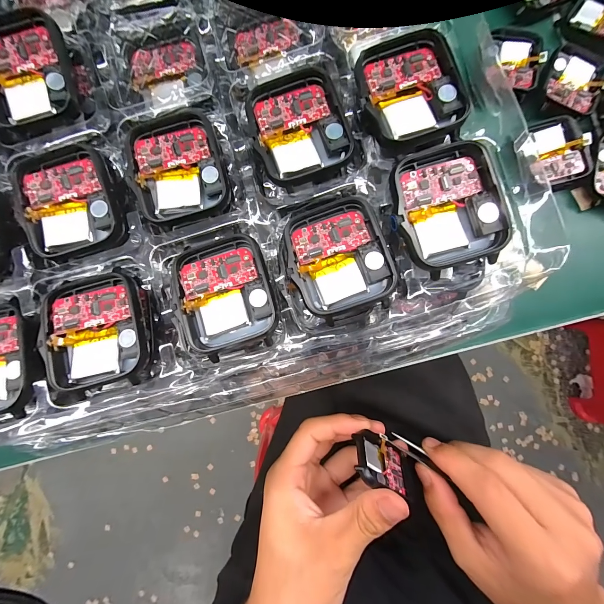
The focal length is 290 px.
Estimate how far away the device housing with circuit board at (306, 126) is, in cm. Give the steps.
Endpoints: (283, 76), (322, 181)
Real span ≈ 4.7 cm
Span in the image = √((322 − 283)² + (181 − 76)²) = 112 px
Distance = focal length × real span ÷ span in the image = 290 × 4.7 ÷ 112 = 12.2 cm
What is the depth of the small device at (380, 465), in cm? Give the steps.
Endpoints: (353, 435), (407, 500)
Real span ≈ 5.7 cm
Span in the image = √((407 − 353)² + (500 − 435)²) = 85 px
Distance = focal length × real span ÷ span in the image = 290 × 5.7 ÷ 85 = 19.4 cm
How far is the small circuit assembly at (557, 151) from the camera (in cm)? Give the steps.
Endpoints: (555, 117), (576, 180)
Real span ≈ 4.3 cm
Span in the image = √((576 − 555)² + (180 − 117)²) = 66 px
Distance = focal length × real span ÷ span in the image = 290 × 4.3 ÷ 66 = 18.9 cm
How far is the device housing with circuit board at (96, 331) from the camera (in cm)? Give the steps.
Endpoints: (94, 276), (94, 388)
Real span ≈ 4.5 cm
Span in the image = 388 − 276 = 112 px
Distance = focal length × real span ÷ span in the image = 290 × 4.5 ÷ 112 = 11.7 cm
